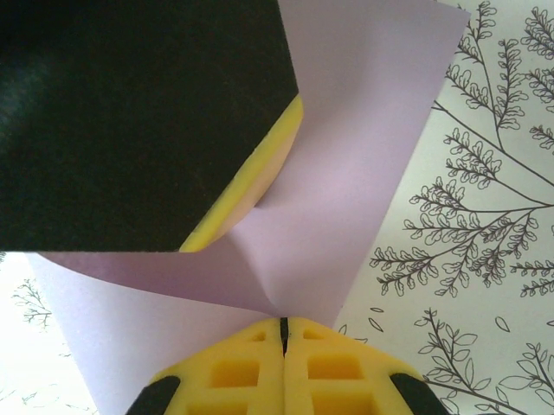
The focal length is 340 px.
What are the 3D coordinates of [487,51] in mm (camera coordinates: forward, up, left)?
(99, 46, -61)

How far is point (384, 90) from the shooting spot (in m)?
0.099

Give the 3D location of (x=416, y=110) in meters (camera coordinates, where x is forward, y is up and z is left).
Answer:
(0.099, 0.029, -0.040)

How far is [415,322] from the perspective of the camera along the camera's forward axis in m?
0.100

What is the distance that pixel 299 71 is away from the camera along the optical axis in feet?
0.327

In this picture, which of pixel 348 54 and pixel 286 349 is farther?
pixel 348 54

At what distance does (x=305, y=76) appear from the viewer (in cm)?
10.0

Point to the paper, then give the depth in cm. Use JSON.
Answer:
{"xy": [355, 156], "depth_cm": 10.0}

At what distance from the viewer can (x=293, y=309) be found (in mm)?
100

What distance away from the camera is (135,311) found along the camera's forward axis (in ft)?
0.330

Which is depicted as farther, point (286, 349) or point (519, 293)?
point (519, 293)

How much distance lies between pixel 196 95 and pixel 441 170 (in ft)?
0.258

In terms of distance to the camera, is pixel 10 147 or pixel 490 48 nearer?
pixel 10 147

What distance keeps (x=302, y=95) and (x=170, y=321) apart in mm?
78

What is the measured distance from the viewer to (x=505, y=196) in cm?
9.9

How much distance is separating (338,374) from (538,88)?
0.325 feet

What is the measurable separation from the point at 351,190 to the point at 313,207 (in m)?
0.012

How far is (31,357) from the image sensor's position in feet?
0.337
